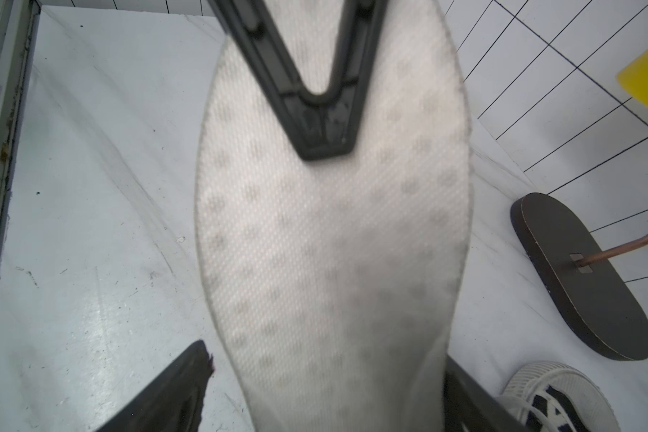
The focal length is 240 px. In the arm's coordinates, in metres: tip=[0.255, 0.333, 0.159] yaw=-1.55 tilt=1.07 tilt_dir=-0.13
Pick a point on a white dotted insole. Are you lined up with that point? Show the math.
White dotted insole: at (330, 243)
Spot straight below the gripper: (268, 372)
Gap right in the picture ≈ -0.008 m, ignoring height (the point only appears right of the landing spot because of the viewpoint)
Gap up in the picture ≈ 0.021 m
Picture right, in the arm's axes = (cos(yaw), sin(yaw)) = (cos(-1.55), sin(-1.55)) = (0.021, -1.000)
Picture up, in the arm's axes = (-sin(yaw), cos(yaw)) = (1.000, 0.021)
Move = gap right × picture right + gap up × picture up = -0.008 × (0.021, -1.000) + 0.021 × (1.000, 0.021) = (0.021, 0.008) m
New position = tip + move = (0.255, 0.333) + (0.021, 0.008) = (0.276, 0.341) m
Length of the move = √(0.021² + 0.008²) = 0.022 m
Lined up (within 0.02 m)? 0.022 ≥ 0.02, so no
